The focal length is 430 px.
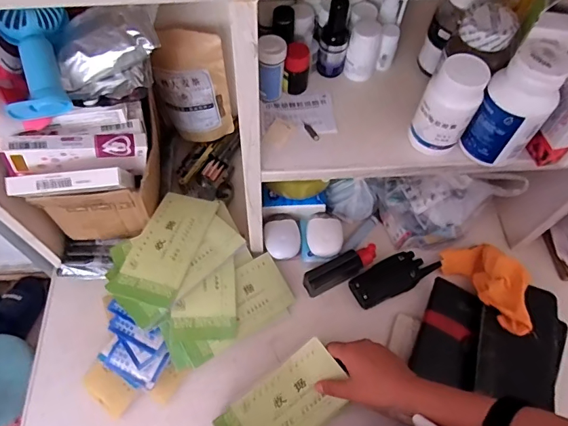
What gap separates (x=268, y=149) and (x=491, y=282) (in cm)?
37.2

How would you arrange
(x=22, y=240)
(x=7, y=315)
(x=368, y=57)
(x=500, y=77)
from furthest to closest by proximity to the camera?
(x=7, y=315) > (x=22, y=240) > (x=368, y=57) > (x=500, y=77)

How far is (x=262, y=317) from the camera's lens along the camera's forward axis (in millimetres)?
597

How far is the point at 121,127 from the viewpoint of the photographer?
0.49 meters

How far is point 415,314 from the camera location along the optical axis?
0.62 meters

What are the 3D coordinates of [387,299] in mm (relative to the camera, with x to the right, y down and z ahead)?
(155, 129, 642)

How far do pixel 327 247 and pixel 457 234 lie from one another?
0.19 meters

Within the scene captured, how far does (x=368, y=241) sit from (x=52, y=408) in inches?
20.24

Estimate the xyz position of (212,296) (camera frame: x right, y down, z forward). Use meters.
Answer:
(-0.097, 0.112, 0.568)

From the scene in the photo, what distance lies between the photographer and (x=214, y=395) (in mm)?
580

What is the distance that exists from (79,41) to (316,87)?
10.51 inches

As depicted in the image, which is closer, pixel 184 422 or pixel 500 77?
pixel 500 77

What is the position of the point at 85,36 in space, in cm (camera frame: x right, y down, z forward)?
(-20.9, -18.6, 44.2)

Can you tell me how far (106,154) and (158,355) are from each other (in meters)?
0.26

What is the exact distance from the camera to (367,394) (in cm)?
50.0

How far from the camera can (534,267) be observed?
66.4cm

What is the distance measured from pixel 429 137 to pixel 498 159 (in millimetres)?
74

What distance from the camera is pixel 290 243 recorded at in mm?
641

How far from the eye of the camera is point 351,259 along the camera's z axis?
24.90 inches

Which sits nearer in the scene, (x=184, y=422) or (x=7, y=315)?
(x=184, y=422)

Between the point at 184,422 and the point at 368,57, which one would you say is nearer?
the point at 368,57

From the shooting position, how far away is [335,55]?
49.5 centimetres

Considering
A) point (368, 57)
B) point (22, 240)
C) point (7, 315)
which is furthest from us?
point (7, 315)
